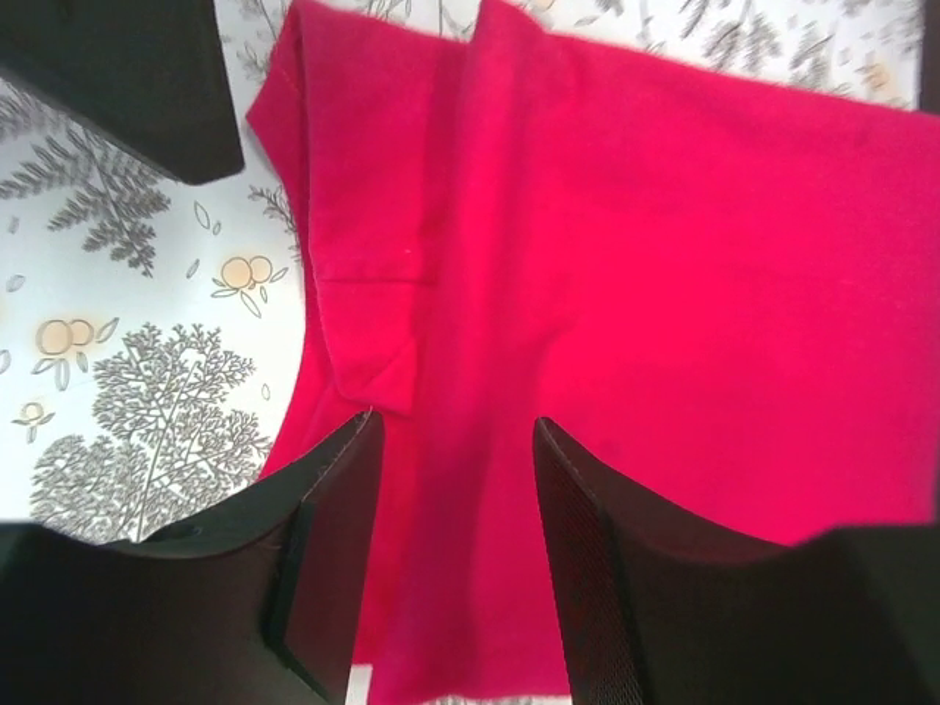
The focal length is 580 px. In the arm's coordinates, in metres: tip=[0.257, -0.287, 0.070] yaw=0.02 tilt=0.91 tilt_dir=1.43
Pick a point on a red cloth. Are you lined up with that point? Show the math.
Red cloth: at (673, 260)
Spot straight below the gripper: (436, 417)
Gap right in the picture ~ 0.084 m
Gap up in the picture ~ 0.052 m
Picture right, in the arm's axes = (cos(yaw), sin(yaw)) = (cos(0.02), sin(0.02)) = (1.000, 0.020)
Picture up, in the arm's axes = (-sin(yaw), cos(yaw)) = (-0.020, 1.000)
Move = gap right * picture right + gap up * picture up = 0.084 * (1.000, 0.020) + 0.052 * (-0.020, 1.000) = (0.083, 0.054) m
Target = tip + move = (0.257, -0.287) + (0.083, 0.054) = (0.340, -0.233) m
Length of the move = sqrt(0.083**2 + 0.054**2) = 0.099 m
Lined up (within 0.02 m)? 0.099 >= 0.02, so no
